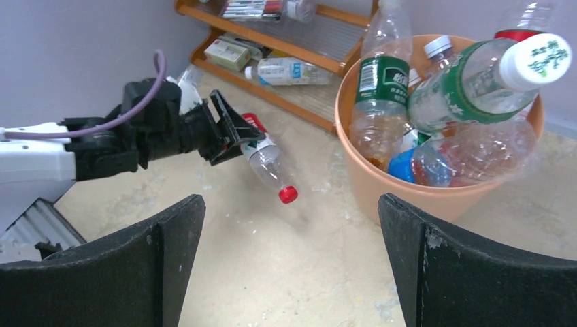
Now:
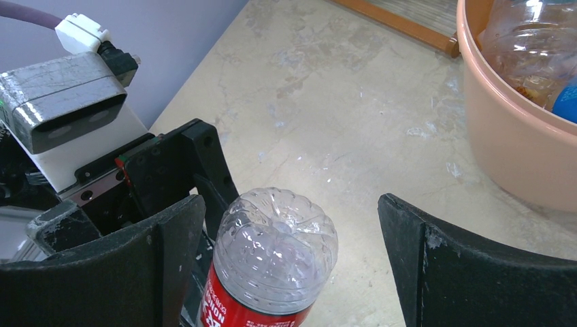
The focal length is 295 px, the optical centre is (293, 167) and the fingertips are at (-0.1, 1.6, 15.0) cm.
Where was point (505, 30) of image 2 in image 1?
[360, 128]
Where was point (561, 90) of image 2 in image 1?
[390, 160]
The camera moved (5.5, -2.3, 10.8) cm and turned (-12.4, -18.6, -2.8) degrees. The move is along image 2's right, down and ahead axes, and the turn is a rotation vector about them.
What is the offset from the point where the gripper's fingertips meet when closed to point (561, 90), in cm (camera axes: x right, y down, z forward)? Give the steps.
Match in image 1: (390, 160)
Lens distortion: small, but the parallax is too slight for a reliable depth
Estimated depth: about 19.1 cm
Right of the camera: about 17.6 cm
Down from the camera: about -5.0 cm
From the fingertips = (right, down, depth) - fingertips = (17.6, -5.0, 19.1) - (-0.1, 1.6, 15.0) = (17.7, -6.6, 4.1) cm
Would closing now pinch that exact spot? no
